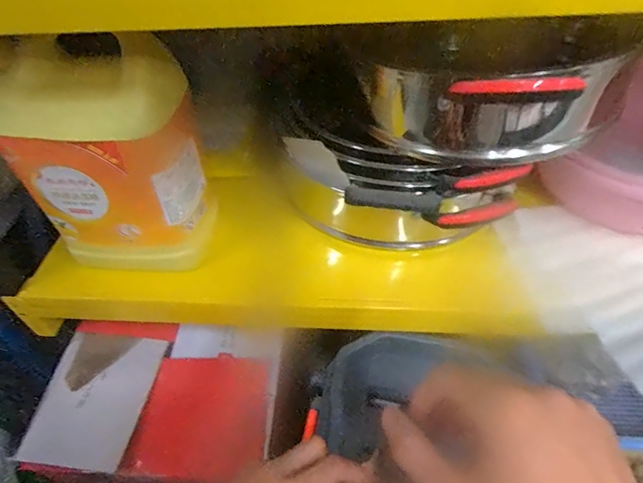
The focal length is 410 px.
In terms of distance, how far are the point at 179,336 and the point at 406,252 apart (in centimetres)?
35.0

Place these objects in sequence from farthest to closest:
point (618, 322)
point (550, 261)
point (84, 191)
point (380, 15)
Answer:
point (550, 261) → point (618, 322) → point (84, 191) → point (380, 15)

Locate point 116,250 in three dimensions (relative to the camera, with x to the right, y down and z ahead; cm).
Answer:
(-25.2, 1.1, 47.7)

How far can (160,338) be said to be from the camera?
0.586 meters

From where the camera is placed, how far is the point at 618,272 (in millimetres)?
501

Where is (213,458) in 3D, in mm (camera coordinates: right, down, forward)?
(-140, 278, 511)

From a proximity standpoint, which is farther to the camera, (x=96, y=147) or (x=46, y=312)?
(x=46, y=312)

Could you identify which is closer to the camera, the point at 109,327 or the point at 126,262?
the point at 126,262

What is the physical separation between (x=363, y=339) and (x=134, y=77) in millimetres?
383

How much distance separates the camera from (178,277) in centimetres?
53.8

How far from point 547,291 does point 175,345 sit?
49.3 cm

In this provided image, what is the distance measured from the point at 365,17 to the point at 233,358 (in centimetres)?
46.8

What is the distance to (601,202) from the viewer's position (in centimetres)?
54.5

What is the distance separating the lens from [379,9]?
261 millimetres

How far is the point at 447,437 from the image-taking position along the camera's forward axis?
0.697 ft

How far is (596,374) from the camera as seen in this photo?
1.944 ft

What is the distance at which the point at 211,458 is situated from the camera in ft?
1.677

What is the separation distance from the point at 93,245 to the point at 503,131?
0.479 metres

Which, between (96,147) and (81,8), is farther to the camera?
(81,8)

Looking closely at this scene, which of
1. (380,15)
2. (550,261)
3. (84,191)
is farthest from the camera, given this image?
(550,261)

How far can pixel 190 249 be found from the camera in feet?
1.705

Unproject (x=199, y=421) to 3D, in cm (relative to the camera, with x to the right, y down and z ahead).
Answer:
(-16.6, 24.2, 53.2)

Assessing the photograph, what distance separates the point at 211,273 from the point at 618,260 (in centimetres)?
50.6
